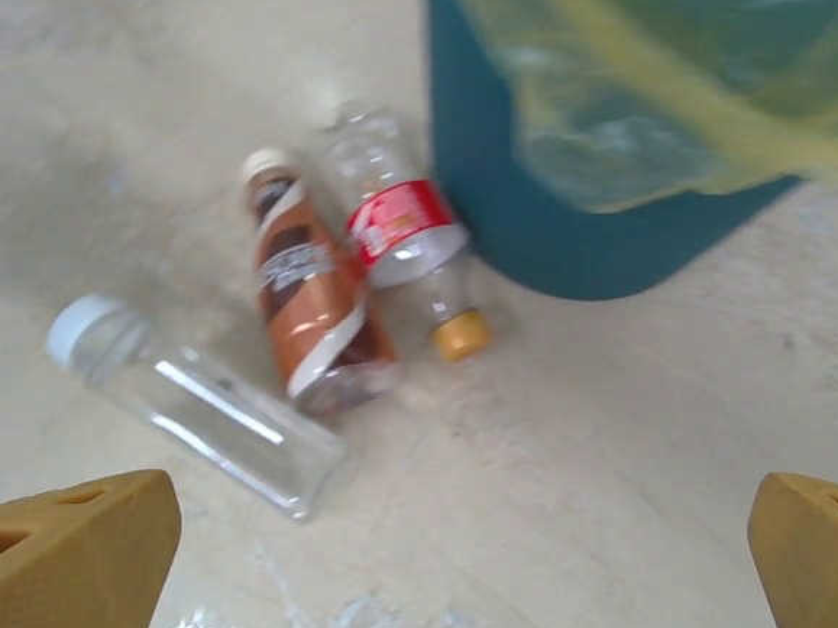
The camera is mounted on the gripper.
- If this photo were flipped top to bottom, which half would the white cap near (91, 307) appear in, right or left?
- Left
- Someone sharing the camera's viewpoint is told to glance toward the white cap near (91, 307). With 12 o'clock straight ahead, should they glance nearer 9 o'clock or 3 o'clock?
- 9 o'clock
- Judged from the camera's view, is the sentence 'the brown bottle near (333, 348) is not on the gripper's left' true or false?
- False
